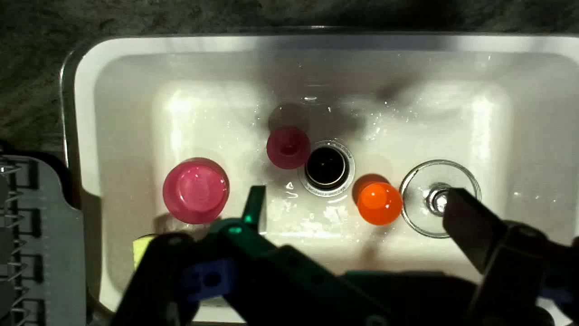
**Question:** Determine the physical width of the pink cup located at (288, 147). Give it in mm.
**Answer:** 75

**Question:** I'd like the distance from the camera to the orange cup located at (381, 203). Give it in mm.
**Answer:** 568

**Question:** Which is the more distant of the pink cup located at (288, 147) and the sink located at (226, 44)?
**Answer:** pink cup

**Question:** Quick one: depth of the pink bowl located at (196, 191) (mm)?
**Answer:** 664

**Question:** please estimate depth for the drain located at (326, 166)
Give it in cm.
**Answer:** 65.7

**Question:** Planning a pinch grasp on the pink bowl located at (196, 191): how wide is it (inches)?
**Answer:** 4.9

